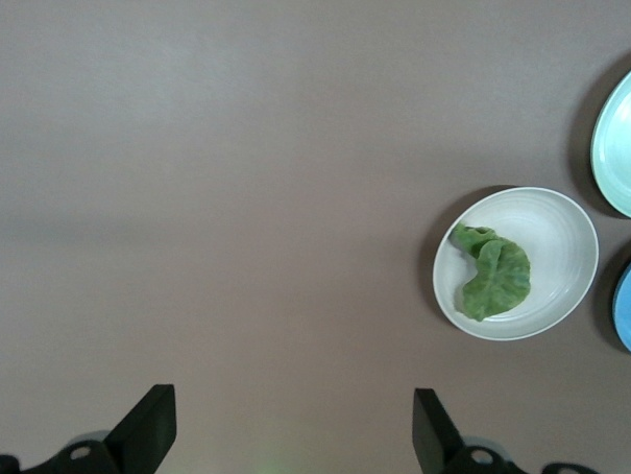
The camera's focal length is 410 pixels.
Measured only along the gripper's pointing direction, how far away from the fingertips is the green lettuce?
=> about 343mm
Left or right: which way must the jaws travel to line up with the green lettuce?
=> right
